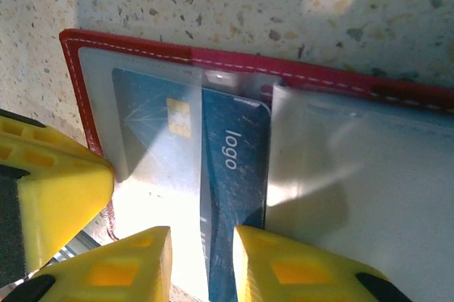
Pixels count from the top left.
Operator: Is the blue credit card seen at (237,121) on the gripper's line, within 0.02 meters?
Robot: Nope.
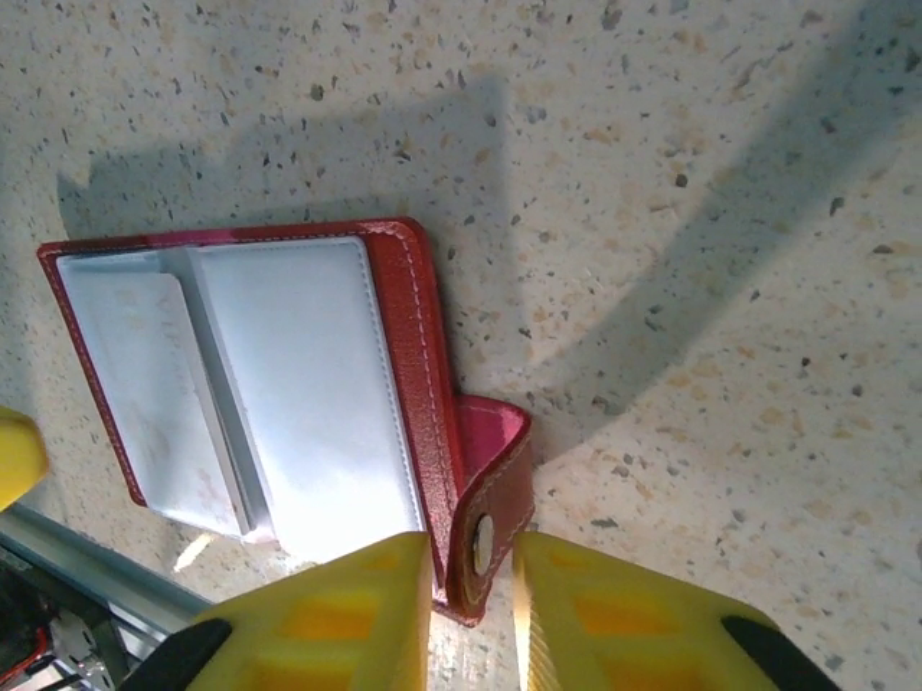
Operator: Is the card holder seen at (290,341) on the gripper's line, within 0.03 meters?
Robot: Nope.
